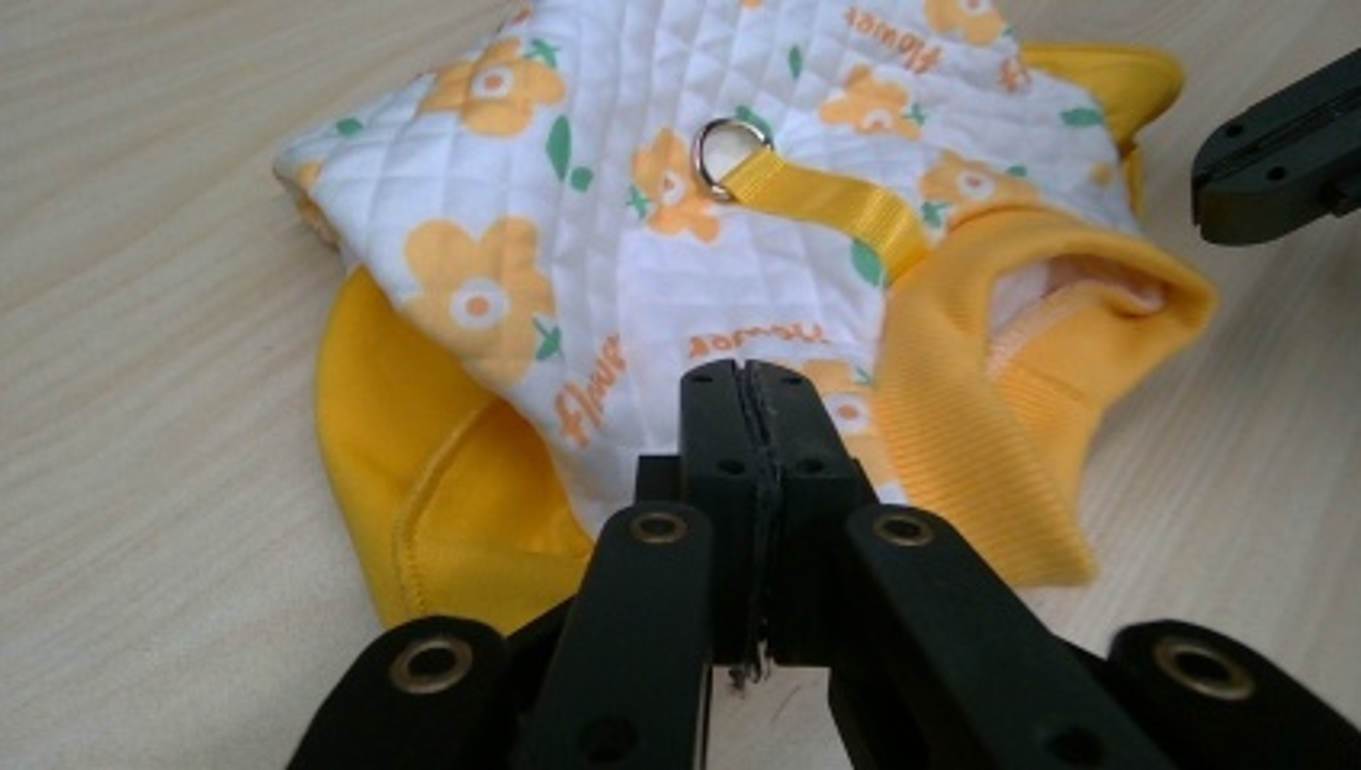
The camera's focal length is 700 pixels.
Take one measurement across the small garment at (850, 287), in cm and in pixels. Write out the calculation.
True span ≈ 18.2 cm
Edge pixels: (329, 330), (1176, 261)
Span in pixels = √((1176 - 329)² + (330 - 261)²) = 850 px
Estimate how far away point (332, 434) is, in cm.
11.6
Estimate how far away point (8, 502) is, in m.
0.13
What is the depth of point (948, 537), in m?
0.07
